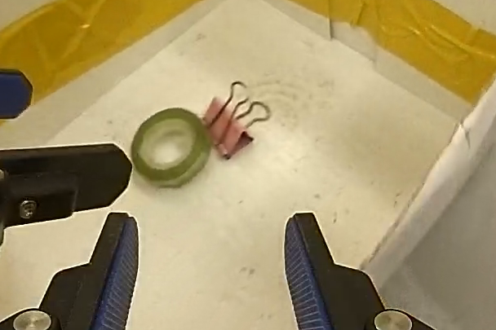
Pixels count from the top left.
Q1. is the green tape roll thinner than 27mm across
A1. no

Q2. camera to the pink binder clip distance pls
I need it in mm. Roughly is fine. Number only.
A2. 294

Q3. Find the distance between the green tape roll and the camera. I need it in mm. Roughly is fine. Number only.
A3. 298

